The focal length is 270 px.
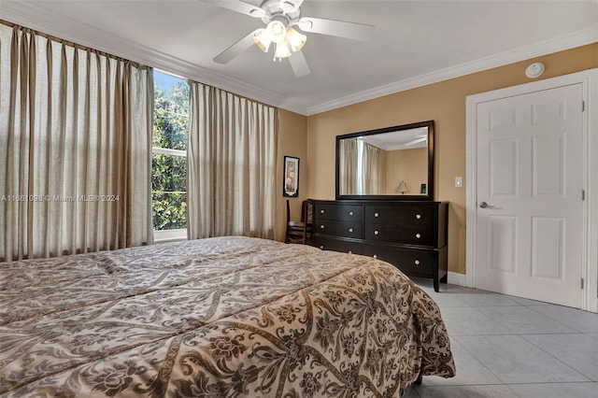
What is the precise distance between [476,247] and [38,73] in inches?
176

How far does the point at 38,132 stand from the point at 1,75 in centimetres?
45

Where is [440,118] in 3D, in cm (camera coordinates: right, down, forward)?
(172, -98, 332)

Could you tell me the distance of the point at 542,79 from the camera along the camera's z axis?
8.75ft

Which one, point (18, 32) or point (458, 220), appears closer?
point (18, 32)

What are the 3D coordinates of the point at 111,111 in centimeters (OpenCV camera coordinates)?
(-177, -82, 257)

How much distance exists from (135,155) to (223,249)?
5.73 ft

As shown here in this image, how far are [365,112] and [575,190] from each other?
245 cm

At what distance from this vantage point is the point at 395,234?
322 cm

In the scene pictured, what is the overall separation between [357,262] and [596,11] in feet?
9.61

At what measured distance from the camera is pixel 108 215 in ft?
8.36

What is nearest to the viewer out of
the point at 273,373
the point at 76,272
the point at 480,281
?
the point at 273,373

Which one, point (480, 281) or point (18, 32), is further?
point (480, 281)

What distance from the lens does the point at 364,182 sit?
3920 mm

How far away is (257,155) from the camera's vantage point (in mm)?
3861

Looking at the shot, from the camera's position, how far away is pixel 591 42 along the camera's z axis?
8.05ft

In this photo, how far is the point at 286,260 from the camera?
4.64ft

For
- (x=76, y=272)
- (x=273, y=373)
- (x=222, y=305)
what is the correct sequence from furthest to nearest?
(x=76, y=272) > (x=222, y=305) > (x=273, y=373)

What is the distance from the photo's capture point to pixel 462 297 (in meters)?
2.77

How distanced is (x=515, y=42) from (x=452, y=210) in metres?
1.78

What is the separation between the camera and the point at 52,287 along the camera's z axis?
39.2 inches

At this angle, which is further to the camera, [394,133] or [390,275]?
[394,133]

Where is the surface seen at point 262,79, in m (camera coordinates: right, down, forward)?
(-0.48, -1.54, 3.51)
